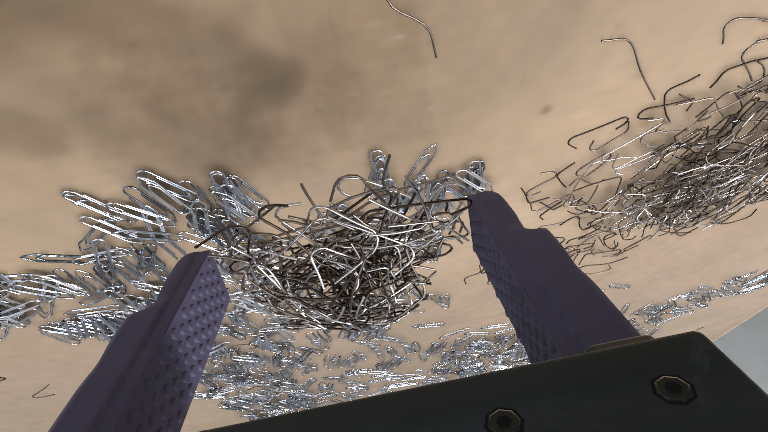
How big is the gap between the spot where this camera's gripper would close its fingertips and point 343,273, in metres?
0.009

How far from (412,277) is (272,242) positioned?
0.05 meters

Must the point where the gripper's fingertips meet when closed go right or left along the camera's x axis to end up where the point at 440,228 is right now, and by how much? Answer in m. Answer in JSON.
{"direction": "right", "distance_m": 0.030}

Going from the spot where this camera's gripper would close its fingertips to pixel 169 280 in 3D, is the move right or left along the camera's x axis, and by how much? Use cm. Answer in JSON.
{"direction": "left", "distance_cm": 4.9}

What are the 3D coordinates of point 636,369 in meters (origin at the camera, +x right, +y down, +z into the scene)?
(0.032, 0.020, 0.060)

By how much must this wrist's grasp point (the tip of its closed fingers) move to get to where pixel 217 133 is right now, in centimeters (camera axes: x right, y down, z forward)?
(-5.8, -4.5, 4.4)

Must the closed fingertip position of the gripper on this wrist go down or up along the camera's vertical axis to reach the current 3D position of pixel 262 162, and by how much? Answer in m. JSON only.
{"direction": "up", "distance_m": 0.035}

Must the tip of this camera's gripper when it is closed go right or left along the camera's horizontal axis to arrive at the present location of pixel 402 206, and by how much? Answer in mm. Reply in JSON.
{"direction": "right", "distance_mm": 18}

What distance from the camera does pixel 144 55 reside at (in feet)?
0.53

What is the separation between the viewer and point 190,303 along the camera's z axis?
127 mm

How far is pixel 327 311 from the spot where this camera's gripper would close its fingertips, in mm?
25

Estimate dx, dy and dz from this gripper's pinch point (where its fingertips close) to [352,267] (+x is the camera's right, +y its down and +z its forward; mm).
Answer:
(3, 6, -6)

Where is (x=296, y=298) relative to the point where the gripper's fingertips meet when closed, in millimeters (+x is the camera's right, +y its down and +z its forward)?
(-16, 17, 3)

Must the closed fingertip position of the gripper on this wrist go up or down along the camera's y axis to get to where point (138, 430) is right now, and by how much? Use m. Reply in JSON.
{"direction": "down", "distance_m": 0.032}

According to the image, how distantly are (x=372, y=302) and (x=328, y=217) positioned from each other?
6.4 cm

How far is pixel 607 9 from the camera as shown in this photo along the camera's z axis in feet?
0.60

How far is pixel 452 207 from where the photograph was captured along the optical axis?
10.87 inches

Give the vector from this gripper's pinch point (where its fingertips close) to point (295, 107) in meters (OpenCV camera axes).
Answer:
(-0.024, -0.056, 0.041)

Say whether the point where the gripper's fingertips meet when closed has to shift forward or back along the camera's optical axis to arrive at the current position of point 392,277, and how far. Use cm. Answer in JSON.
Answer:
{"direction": "forward", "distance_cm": 1.9}

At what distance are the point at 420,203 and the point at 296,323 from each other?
0.08 meters
